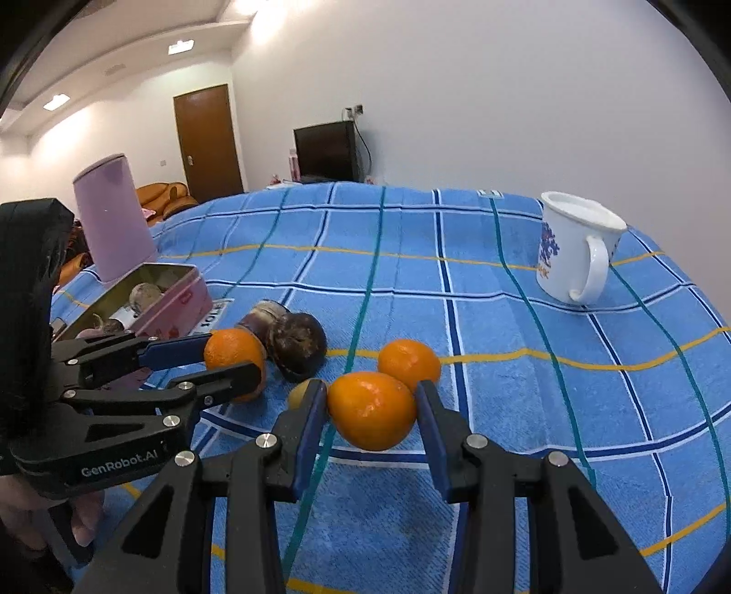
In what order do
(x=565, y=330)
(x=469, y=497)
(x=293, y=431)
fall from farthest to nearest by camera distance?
1. (x=565, y=330)
2. (x=293, y=431)
3. (x=469, y=497)

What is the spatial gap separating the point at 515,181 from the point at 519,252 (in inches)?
38.54

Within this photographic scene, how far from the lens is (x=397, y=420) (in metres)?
0.104

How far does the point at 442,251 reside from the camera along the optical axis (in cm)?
32.3

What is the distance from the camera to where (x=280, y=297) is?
26.3 cm

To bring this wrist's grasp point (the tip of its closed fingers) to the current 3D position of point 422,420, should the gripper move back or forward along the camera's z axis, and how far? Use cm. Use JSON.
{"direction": "back", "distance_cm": 3.2}

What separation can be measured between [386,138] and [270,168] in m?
2.004

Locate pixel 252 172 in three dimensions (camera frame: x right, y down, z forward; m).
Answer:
(-1.655, -2.027, 3.379)

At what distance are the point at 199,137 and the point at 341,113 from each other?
2885 millimetres

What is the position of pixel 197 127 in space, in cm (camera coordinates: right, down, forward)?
(-249.0, -272.3, 282.6)

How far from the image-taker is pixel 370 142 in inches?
61.23

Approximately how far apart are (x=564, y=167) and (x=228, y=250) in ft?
3.854

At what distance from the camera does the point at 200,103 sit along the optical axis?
2647 mm

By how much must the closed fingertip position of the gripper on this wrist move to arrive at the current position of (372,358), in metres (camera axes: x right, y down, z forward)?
(0.001, -0.005, 0.068)

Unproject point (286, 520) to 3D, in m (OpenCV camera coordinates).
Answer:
(-0.041, 0.103, 0.109)

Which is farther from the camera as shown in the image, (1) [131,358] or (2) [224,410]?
(2) [224,410]

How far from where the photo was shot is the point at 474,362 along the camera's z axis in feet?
0.596

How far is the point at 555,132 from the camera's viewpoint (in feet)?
2.441

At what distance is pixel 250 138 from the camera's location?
2.962 metres

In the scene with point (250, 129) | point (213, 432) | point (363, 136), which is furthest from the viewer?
point (250, 129)

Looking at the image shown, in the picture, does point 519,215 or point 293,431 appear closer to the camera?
point 293,431

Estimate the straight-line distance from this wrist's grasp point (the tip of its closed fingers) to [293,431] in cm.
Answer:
5.3

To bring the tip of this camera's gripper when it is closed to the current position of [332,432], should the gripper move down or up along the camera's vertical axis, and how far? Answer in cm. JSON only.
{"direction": "down", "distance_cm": 3.2}

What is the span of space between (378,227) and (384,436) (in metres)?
0.292

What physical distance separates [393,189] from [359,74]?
5.396 ft

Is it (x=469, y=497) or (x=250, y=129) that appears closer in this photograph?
(x=469, y=497)

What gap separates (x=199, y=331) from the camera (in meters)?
0.235
